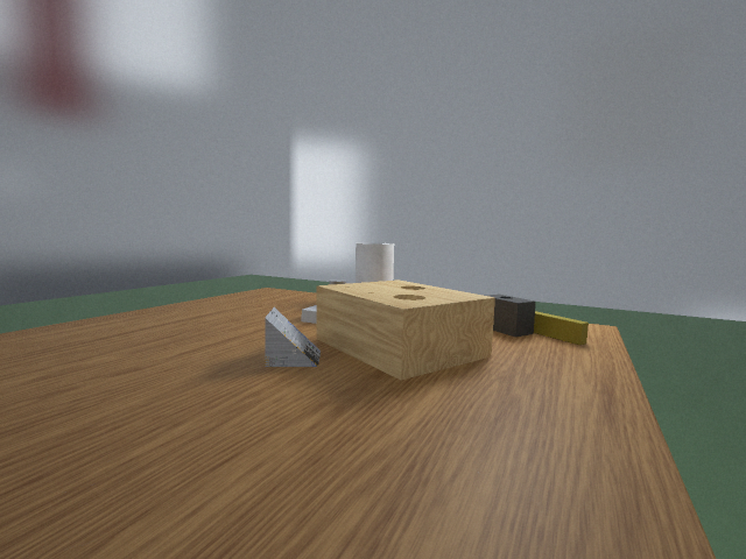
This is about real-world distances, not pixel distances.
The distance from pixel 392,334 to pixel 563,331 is 30.1 centimeters.
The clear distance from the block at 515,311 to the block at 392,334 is 10.9 centimeters.
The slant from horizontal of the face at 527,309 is 89 degrees.
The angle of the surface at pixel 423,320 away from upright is 0 degrees.
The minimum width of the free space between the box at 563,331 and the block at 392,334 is 15.2 centimeters.
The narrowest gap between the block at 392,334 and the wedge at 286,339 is 2.1 centimeters.
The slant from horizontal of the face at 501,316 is 90 degrees.
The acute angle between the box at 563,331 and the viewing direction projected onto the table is 32 degrees.
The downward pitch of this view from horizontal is 7 degrees.
